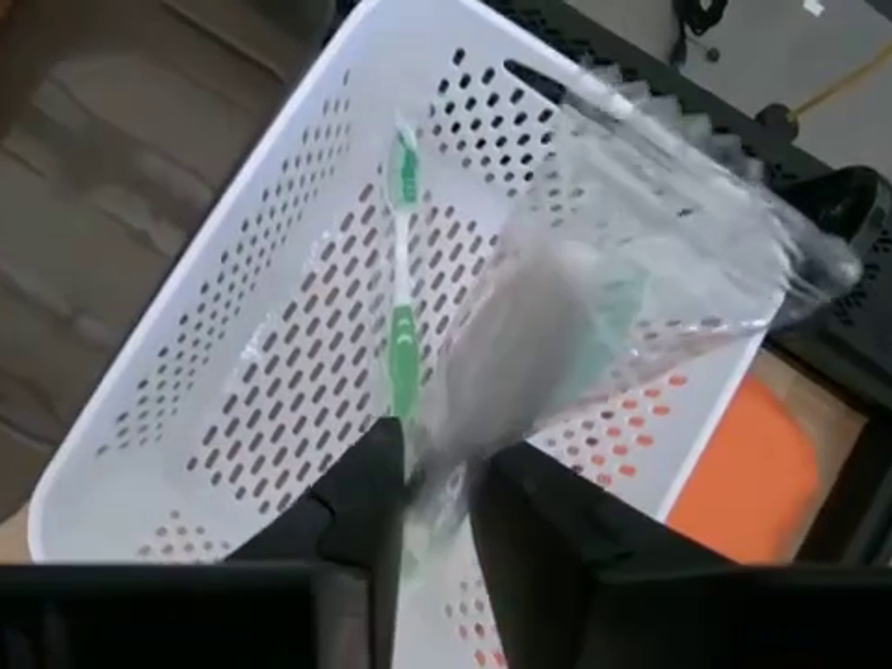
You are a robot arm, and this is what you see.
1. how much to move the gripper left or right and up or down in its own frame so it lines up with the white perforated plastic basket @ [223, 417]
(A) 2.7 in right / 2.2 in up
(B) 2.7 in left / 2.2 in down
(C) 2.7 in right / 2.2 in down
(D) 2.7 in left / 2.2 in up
(B) 2.7 in left / 2.2 in down
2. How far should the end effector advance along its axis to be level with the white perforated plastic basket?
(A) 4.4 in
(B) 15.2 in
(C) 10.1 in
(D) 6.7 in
(A) 4.4 in
